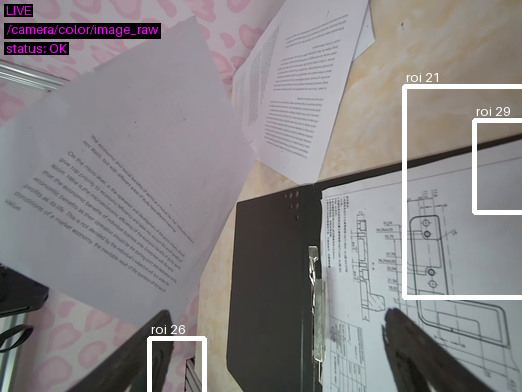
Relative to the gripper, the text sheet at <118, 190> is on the left.
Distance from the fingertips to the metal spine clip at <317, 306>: 0.17 m.
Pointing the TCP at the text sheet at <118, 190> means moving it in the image up.
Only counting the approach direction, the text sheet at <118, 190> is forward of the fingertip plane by 0.09 m.
